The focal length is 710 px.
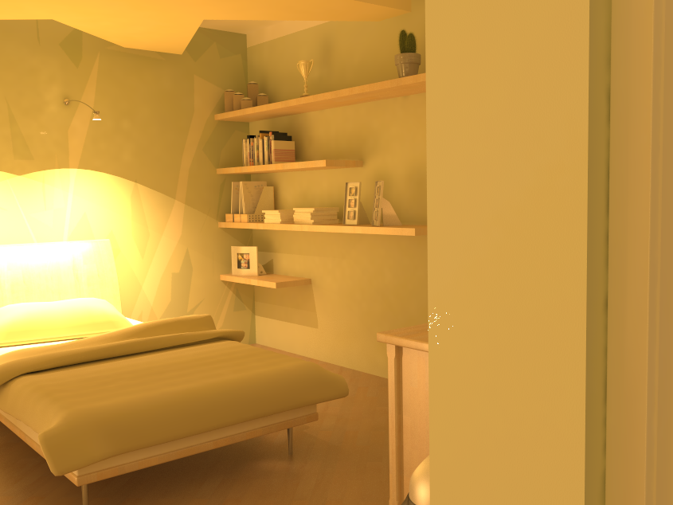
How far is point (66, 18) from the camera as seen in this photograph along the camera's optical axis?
3944mm

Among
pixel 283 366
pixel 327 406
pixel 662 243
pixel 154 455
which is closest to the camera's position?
pixel 662 243

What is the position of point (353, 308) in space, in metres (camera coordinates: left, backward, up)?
(-0.11, -4.66, -0.37)

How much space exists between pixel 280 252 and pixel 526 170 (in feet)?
13.7

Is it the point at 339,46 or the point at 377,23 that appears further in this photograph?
the point at 339,46

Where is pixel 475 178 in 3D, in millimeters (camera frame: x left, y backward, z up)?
(-247, -1246, 132)

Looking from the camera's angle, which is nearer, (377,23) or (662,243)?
(662,243)

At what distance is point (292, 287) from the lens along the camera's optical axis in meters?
5.19

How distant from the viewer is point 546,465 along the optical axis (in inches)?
46.0

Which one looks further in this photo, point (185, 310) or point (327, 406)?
point (185, 310)

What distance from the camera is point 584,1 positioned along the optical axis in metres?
1.06

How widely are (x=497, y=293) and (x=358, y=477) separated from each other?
74.2 inches

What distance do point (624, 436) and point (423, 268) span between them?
3.03 metres

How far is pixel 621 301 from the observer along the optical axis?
3.63 ft

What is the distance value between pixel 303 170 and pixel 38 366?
8.03 feet

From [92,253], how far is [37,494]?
6.97 feet

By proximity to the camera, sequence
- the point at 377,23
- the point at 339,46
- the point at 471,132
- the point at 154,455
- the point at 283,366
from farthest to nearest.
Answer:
1. the point at 339,46
2. the point at 377,23
3. the point at 283,366
4. the point at 154,455
5. the point at 471,132

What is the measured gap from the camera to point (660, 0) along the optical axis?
3.44ft

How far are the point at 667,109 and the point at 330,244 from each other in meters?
3.78

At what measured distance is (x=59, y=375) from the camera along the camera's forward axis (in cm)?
300

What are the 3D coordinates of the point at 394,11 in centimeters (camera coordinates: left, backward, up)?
(-32, -386, 132)

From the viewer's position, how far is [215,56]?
529cm

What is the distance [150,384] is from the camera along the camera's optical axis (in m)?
2.82
